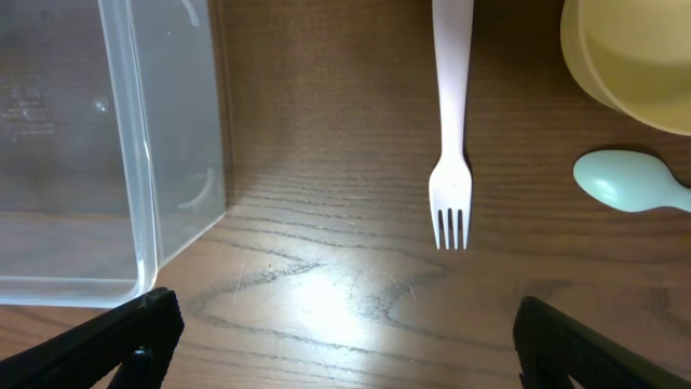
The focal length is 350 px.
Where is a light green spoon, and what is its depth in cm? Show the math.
Pixel: (624, 177)
Endpoints: (632, 151), (632, 211)
Size in the image = 211 - 151 = 60 px
Real size ≈ 3.4 cm
Distance = focal length · real size / size in the image = 350 · 3.4 / 60 = 19.8 cm
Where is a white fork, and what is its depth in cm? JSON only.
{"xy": [451, 50], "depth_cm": 19.6}
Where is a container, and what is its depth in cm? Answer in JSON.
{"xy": [113, 198], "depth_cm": 25.4}
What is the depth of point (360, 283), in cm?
24.2
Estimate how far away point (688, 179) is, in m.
0.20
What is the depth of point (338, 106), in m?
0.22
